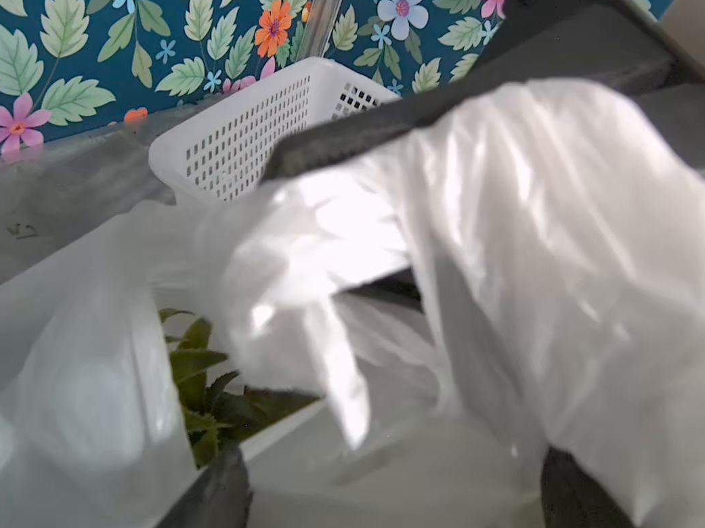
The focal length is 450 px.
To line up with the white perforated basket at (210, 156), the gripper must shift left.
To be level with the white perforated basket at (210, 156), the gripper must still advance 33 centimetres.
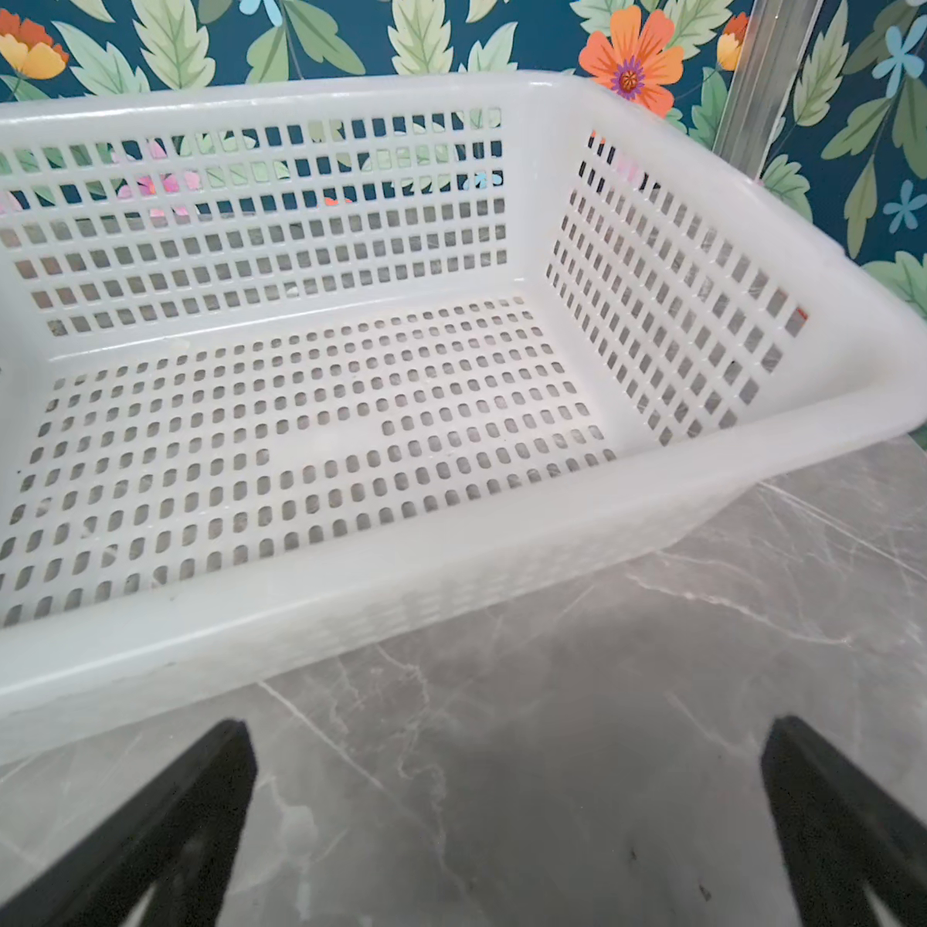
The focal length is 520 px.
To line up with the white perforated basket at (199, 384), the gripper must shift left.
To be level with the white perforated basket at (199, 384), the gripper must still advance 19 centimetres.
